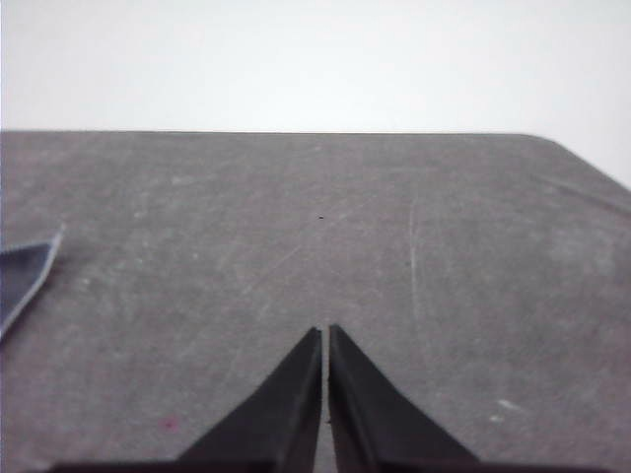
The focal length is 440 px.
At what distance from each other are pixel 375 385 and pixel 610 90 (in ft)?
2.552

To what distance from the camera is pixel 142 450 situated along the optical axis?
233 mm

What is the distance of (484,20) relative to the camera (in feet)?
2.091

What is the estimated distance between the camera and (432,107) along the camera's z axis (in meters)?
0.696

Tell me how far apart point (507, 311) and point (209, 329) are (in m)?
0.218

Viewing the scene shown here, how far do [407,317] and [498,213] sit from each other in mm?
210

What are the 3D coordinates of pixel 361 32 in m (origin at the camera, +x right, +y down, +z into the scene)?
(0.053, -0.291, 0.642)

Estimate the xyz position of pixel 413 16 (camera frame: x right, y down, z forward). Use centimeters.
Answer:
(12.6, -30.9, 63.3)

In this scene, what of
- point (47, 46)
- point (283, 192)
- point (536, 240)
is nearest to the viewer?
point (536, 240)

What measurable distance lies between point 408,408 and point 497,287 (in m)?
0.305

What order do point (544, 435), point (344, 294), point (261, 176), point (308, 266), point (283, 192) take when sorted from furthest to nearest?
1. point (261, 176)
2. point (283, 192)
3. point (308, 266)
4. point (344, 294)
5. point (544, 435)

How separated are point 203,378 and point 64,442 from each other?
0.077 metres

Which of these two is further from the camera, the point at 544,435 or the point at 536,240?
the point at 536,240

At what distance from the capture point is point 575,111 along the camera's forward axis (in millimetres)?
703

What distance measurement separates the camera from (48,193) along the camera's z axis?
49.5cm

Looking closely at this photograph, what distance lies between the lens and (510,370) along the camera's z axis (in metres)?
0.285

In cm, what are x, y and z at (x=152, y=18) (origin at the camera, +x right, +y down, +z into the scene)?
(-24.0, -30.4, 62.7)

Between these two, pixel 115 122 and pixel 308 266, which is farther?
pixel 115 122

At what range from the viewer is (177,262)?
1.260 ft

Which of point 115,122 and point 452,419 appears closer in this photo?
point 452,419

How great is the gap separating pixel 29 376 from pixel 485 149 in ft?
1.983

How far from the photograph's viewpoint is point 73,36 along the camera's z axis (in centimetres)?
63.5

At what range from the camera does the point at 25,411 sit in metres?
0.251
